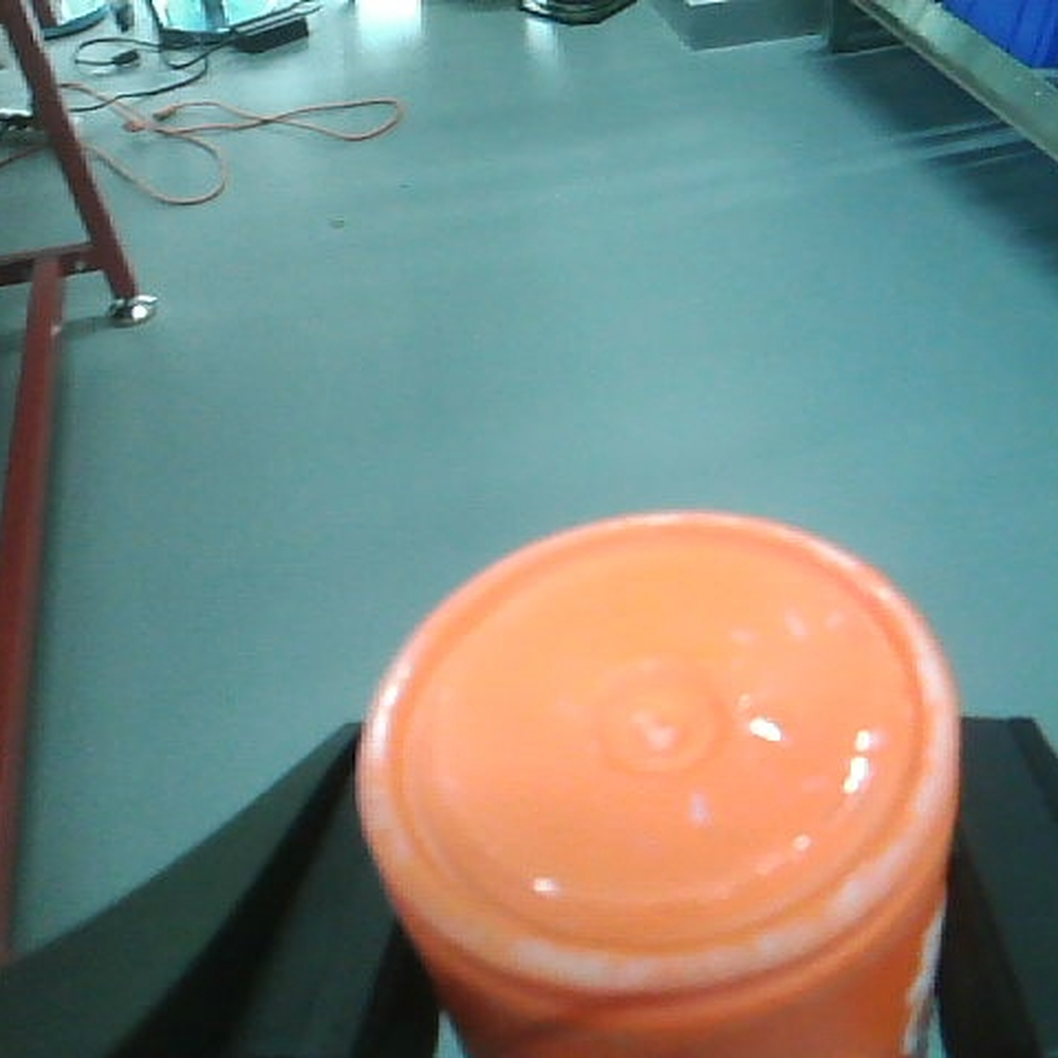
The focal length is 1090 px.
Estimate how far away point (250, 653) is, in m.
1.42
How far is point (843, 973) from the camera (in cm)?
8.6
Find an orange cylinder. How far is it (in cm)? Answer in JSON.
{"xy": [657, 739], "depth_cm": 10.0}
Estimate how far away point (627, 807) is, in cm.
9.4
